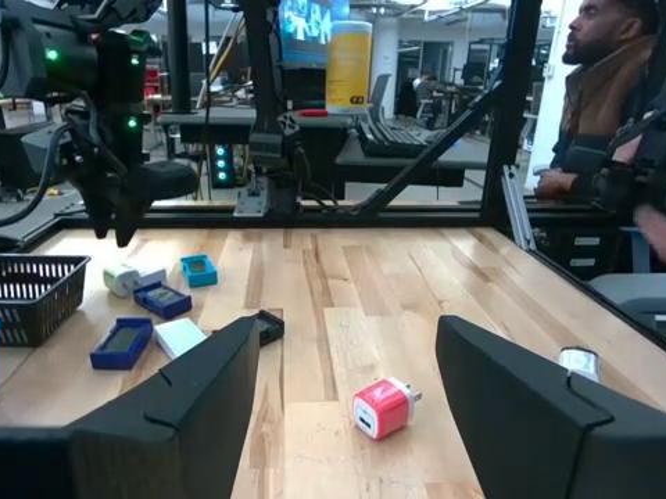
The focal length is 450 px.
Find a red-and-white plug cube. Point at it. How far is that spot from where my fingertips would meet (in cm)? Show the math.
Where the fingertips would meet: at (350, 332), depth ≈ 11.0 cm
Red-and-white plug cube: at (382, 408), depth ≈ 30.6 cm
Ahead = object depth − fingertip depth = 30.6 − 11.0 = 19.6 cm
Right of the fingertips ≈ 4.0 cm
Down from the fingertips ≈ 8.6 cm
Distance = √(ahead² + right² + down²) = √(19.6² + 4.0² + 8.6²) = 21.8 cm
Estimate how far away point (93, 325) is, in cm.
45.3
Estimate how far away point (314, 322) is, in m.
0.472
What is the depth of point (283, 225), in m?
0.764
